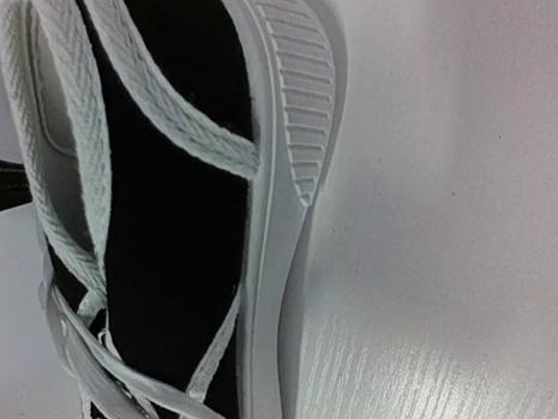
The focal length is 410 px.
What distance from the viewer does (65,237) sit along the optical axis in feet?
0.344

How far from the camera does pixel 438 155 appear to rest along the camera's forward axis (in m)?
0.116

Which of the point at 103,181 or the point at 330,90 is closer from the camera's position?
the point at 103,181

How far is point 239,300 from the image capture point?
10.1 centimetres

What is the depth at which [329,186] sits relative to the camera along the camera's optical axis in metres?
0.133

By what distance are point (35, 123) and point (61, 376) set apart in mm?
199

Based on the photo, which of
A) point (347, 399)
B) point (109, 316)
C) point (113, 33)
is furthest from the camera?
point (347, 399)

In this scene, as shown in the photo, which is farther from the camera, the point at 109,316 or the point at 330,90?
the point at 330,90

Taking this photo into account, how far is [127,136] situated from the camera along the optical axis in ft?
0.253

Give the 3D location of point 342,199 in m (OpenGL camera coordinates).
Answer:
(0.020, 0.003, -0.131)

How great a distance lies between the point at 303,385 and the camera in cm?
14.3

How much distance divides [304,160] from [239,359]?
2.21 inches

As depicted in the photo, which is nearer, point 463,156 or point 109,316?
point 109,316

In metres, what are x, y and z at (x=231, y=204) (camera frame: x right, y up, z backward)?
(-0.011, 0.001, -0.096)

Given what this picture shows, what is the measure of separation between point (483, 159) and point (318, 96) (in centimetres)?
5.1

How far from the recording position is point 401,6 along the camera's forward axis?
115 mm

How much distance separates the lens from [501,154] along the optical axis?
107mm

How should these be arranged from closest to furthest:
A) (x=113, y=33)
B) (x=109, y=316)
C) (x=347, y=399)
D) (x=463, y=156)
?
(x=113, y=33) < (x=109, y=316) < (x=463, y=156) < (x=347, y=399)

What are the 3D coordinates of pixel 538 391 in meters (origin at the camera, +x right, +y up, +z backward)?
(0.083, -0.055, -0.104)

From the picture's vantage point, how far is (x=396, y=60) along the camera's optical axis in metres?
0.118

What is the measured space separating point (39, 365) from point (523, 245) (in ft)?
0.953

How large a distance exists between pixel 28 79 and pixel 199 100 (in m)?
0.047
